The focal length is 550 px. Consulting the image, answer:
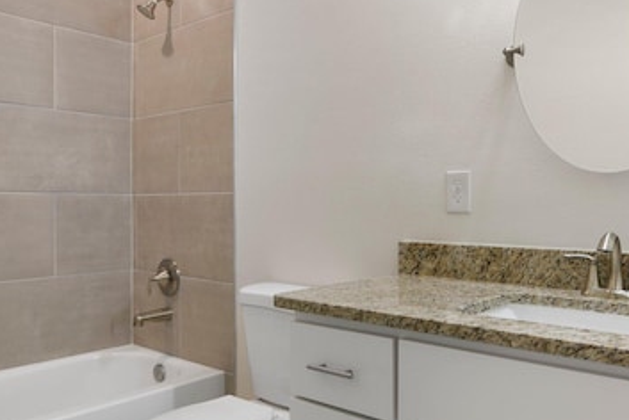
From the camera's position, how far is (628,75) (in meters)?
1.23

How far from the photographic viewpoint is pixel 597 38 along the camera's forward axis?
127cm

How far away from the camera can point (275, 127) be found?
2.04 metres

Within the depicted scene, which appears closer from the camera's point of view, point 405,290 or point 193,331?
point 405,290

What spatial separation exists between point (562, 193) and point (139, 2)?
2171 millimetres

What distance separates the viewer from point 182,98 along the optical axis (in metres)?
2.42

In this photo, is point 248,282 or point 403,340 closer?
point 403,340

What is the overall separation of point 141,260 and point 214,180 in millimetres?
656

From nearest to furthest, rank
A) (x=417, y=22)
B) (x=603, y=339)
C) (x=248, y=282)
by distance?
1. (x=603, y=339)
2. (x=417, y=22)
3. (x=248, y=282)

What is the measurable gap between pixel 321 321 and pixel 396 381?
0.73ft

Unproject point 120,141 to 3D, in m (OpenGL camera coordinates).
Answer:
(-0.90, 0.32, -2.65)

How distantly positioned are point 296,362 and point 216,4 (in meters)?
1.60

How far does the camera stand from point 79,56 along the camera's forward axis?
8.20 feet

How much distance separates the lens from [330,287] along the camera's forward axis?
1.36 meters

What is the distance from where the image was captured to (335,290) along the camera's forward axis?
51.7 inches

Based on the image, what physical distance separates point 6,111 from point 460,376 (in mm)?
2108

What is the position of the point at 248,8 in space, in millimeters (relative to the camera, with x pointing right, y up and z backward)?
(-248, 786, -2138)

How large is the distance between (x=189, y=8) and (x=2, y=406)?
1.77m

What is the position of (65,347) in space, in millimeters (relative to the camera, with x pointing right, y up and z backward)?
(-1065, -594, -2480)

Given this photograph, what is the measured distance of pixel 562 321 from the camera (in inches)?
46.9

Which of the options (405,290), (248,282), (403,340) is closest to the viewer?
(403,340)

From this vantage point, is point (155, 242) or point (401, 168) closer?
point (401, 168)

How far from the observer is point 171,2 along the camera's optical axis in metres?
2.46
